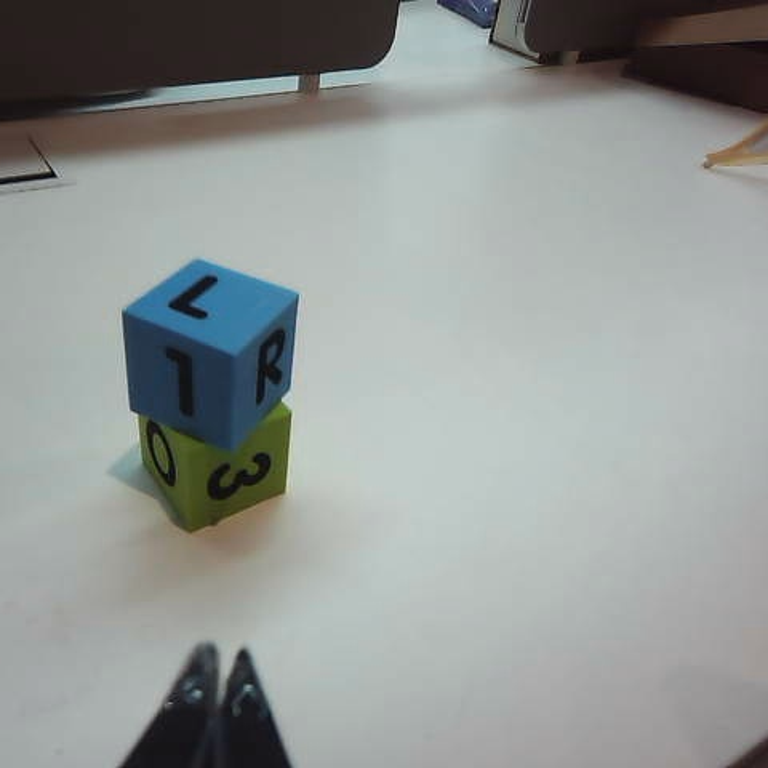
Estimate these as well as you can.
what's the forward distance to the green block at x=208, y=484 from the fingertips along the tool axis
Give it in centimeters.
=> About 18.2 centimeters along the axis.
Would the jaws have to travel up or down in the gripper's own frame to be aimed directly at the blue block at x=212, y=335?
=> To aim directly at the blue block at x=212, y=335, the end effector must shift, in its own frame, down.
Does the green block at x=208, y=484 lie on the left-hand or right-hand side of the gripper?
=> It's left for the green block at x=208, y=484.
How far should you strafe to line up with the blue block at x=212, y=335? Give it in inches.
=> Looks like 0.9 inches to the left.
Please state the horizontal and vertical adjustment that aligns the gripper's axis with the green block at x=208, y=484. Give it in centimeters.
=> Move the gripper 2.9 centimeters to the left and 10.4 centimeters down.
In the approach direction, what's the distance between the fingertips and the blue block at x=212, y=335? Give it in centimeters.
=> 17.5 centimeters more.
